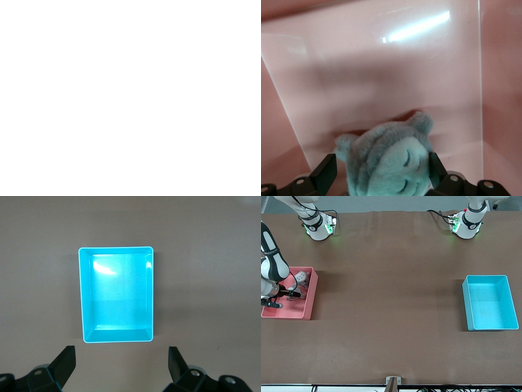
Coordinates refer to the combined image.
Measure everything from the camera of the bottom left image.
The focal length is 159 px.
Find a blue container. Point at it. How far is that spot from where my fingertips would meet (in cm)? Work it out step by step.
Where the fingertips would meet: at (121, 355), depth ≈ 16.4 cm
Blue container: at (116, 294), depth ≈ 62.6 cm
Ahead = object depth − fingertip depth = 62.6 − 16.4 = 46.2 cm
Right of the fingertips ≈ -4.9 cm
Down from the fingertips ≈ -6.8 cm
Distance = √(ahead² + right² + down²) = √(46.2² + (-4.9)² + (-6.8)²) = 47.0 cm
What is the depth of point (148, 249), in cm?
52.9
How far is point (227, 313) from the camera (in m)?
0.65
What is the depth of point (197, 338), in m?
0.66
